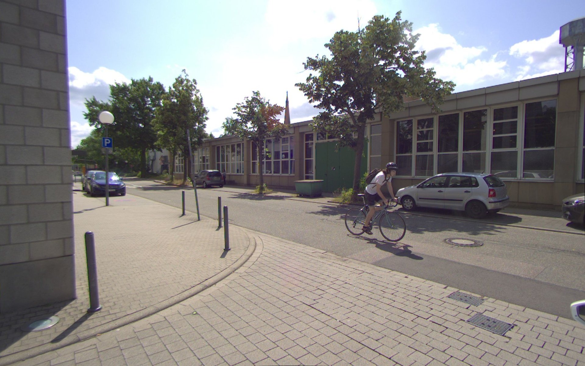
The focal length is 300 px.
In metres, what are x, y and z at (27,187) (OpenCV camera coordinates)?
(-2.85, 0.02, 3.20)

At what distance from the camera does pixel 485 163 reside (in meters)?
13.4

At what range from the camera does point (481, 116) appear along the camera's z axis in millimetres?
14506

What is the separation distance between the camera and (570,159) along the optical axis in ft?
35.9

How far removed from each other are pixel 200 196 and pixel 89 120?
162ft

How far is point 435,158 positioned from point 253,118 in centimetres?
1104

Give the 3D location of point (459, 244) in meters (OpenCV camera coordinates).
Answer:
(3.48, 1.20, 6.36)

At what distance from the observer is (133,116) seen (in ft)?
182

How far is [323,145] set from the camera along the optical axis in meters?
21.2

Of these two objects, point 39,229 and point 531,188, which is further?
point 531,188

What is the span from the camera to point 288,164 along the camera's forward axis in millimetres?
24296

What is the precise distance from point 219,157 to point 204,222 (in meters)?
25.8

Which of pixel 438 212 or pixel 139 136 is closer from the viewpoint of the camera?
pixel 438 212

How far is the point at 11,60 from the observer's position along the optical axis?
309 cm

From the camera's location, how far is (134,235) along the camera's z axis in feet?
22.3

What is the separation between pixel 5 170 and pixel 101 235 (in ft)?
13.1

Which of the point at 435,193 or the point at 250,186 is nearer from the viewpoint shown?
the point at 435,193

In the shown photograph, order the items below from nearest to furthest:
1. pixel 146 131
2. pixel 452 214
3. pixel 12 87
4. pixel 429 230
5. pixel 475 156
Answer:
pixel 12 87 → pixel 429 230 → pixel 452 214 → pixel 475 156 → pixel 146 131

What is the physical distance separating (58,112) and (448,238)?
748 centimetres

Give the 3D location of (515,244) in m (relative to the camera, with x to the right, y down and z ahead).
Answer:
(4.59, 1.19, 6.24)

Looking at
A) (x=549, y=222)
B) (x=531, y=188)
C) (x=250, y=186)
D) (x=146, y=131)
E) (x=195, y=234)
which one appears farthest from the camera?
(x=146, y=131)

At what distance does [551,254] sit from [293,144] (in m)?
18.5

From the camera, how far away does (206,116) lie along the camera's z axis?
31975 millimetres
